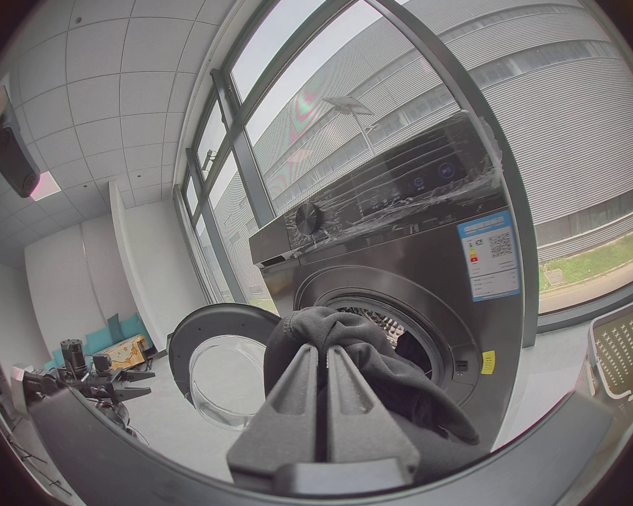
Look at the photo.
camera to the spot at <287, 278> distance pls
46.8 centimeters.
Could you estimate how far the spot at <416, 110> is from the camera?
62.3 centimeters.
I need to know: is the spot at <217, 112> over 67 centimeters from the camera? Yes or no?
Yes.
What's the as-the-crow-flies distance from the spot at <416, 110> to the spot at <307, 147>?
69.2 centimeters.
